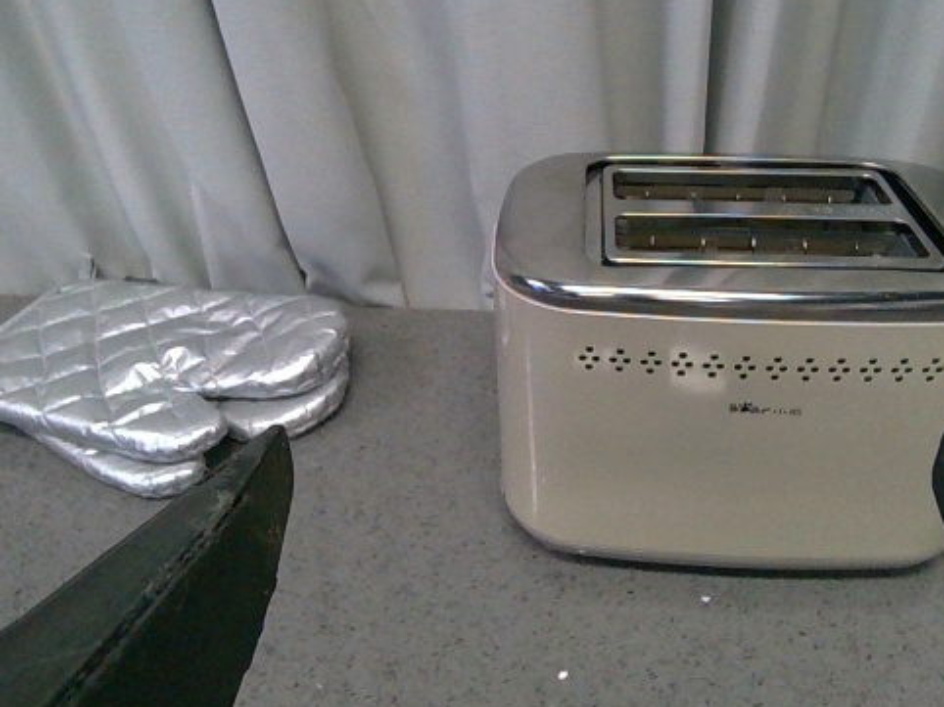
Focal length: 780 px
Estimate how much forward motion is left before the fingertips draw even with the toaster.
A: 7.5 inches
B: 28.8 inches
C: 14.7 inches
A
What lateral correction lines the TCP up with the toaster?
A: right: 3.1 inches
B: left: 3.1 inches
A
